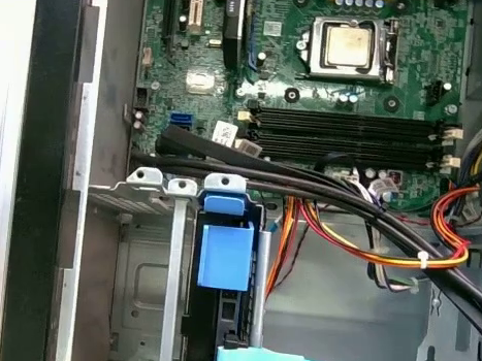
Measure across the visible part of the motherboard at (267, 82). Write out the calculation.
Actual span ≈ 24.4 cm
Edge pixels: (138, 69), (460, 103)
Span in the image = √((460 - 138)² + (103 - 69)²) = 324 px
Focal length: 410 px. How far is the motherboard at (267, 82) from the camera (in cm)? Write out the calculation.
Depth = focal length × actual span / span in the image = 410 × 24.4 / 324 = 30.9 cm
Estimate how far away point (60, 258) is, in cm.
16.1
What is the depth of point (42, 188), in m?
0.158
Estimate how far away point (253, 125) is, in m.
0.303
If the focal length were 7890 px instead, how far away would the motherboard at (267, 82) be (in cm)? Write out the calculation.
Depth = focal length × actual span / span in the image = 7890 × 24.4 / 324 = 594.2 cm
